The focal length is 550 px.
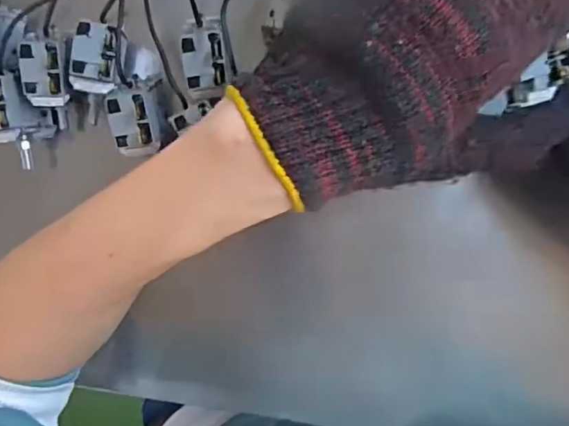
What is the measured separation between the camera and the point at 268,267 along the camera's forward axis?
0.529 meters

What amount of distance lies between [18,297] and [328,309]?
332 mm

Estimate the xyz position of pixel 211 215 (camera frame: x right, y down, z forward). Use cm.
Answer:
(-3.3, 0.1, 24.3)

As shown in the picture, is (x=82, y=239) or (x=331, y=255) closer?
(x=82, y=239)

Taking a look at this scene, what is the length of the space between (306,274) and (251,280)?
56 millimetres

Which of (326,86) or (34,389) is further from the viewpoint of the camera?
(34,389)

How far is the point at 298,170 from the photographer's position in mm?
233

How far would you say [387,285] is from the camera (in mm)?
547

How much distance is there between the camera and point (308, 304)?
21.15 inches

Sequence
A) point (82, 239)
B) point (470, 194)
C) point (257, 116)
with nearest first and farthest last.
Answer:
point (257, 116), point (82, 239), point (470, 194)

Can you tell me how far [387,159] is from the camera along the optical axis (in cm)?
24.5

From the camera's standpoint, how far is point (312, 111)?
0.231m

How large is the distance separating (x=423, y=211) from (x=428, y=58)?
0.337 m

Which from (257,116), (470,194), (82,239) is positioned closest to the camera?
(257,116)

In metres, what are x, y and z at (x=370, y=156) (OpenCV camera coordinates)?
(0.036, -0.024, 0.242)

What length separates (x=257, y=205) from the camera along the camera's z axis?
246 mm

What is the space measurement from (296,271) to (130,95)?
0.973 ft

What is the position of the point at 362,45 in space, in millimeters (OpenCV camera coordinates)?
(30, -65, 217)

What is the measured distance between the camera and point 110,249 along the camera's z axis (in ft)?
0.813

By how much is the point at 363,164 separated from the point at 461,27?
0.214ft

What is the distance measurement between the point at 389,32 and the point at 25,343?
217 mm

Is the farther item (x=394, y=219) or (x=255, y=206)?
(x=394, y=219)

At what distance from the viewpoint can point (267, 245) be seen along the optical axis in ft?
1.733
